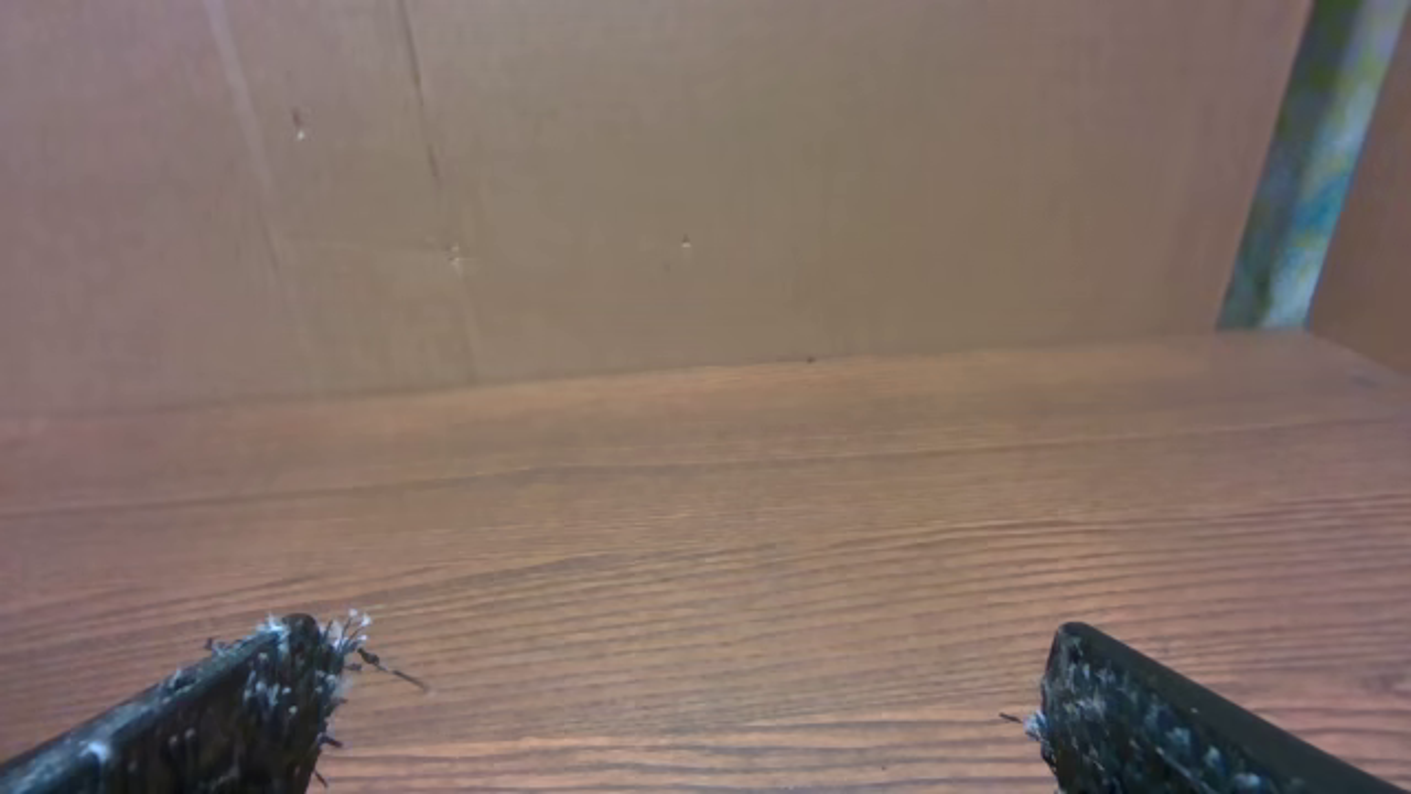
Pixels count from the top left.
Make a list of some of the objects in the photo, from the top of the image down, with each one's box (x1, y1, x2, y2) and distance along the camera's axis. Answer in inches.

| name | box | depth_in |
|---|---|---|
| brown cardboard panel | [408, 0, 1305, 379] | 22.7 |
| brown cardboard panel | [0, 0, 306, 412] | 23.4 |
| brown cardboard panel | [216, 0, 450, 249] | 21.4 |
| brown cardboard panel | [287, 243, 472, 393] | 24.3 |

